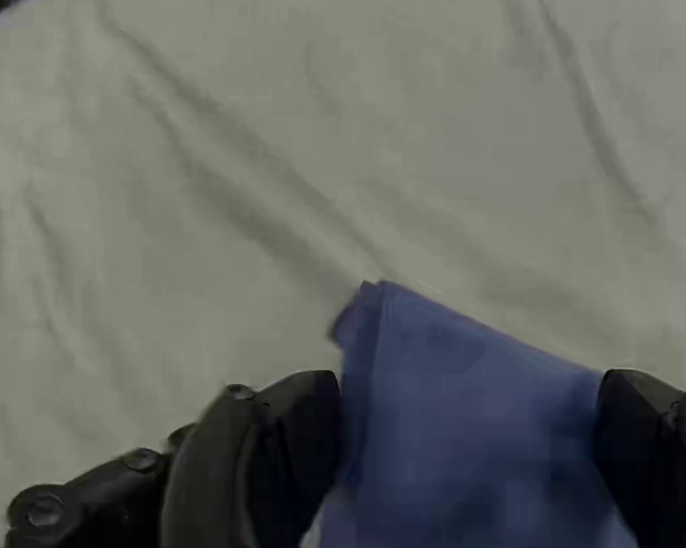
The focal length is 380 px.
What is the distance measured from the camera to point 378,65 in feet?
0.565

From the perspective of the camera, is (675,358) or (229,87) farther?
(229,87)

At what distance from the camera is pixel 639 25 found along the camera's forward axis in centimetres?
15.3

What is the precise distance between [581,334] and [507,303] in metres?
0.027

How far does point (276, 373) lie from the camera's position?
126mm

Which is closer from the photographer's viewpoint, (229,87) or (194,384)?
(194,384)

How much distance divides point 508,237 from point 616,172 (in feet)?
0.196

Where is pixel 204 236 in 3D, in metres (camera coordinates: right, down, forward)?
(-0.057, -0.013, 0.152)

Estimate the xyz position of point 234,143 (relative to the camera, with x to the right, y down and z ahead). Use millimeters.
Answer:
(-52, -57, 169)

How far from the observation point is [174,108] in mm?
189

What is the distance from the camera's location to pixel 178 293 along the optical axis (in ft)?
0.477

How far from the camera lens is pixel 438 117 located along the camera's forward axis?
0.153 m

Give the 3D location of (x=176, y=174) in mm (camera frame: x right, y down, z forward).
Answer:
(-80, -42, 169)

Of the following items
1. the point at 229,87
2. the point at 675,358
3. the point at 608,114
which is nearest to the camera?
the point at 675,358

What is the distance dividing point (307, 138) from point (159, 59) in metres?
0.146

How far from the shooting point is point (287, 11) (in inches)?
8.27

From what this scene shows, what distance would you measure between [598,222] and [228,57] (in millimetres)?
214

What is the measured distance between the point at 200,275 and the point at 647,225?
0.574ft

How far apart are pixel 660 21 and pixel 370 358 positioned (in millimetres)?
276

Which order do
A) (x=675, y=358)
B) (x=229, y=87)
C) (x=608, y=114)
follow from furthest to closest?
(x=229, y=87)
(x=608, y=114)
(x=675, y=358)

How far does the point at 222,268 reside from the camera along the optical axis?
0.145 m

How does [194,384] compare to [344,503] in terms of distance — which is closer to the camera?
[344,503]

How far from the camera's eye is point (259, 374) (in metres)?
0.128
